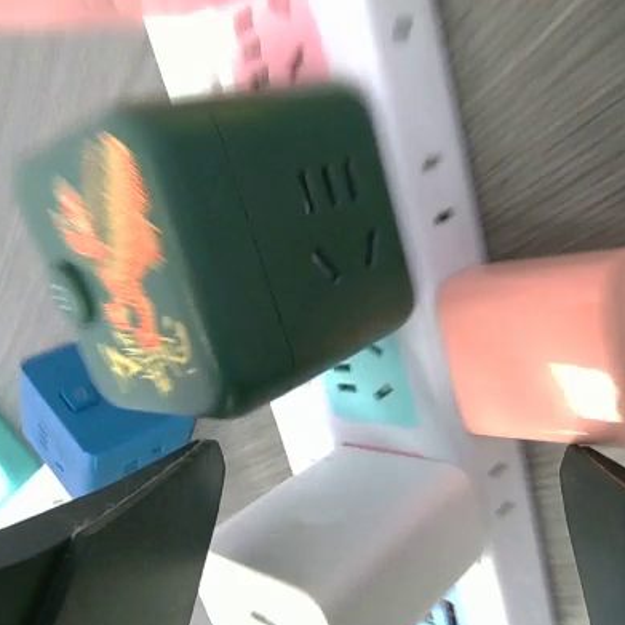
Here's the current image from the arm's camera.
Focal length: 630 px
Question: To bring the dark green plug to the power strip, should the robot move it toward the left or the right side of the image?
Answer: right

Question: The power strip won't move. To reach it, does the dark green plug go up or down in the image?
Answer: down

Question: To reach the power strip, which is stationary, would the dark green plug move closer to the camera or farther from the camera?
Answer: farther

Question: Would the robot find the dark green plug narrow enough for its fingers, which open to 28 mm?
Answer: no

